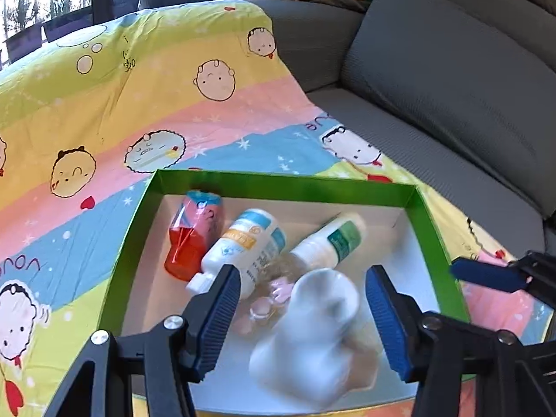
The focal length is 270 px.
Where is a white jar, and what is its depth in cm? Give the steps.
Position in the image: (253, 241)
Edge pixels: (215, 243), (260, 275)
Span in the image = √((260 - 215)² + (275 - 243)²) = 55 px
True span ≈ 4.6 cm
Depth = focal length · true span / span in the image = 270 · 4.6 / 55 = 22.6 cm
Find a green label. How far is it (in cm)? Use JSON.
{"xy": [345, 239], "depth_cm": 25.1}
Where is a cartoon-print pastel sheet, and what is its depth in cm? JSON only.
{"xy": [197, 77], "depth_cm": 41.1}
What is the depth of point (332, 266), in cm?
24.0
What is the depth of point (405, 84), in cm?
56.3
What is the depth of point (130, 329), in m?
0.167
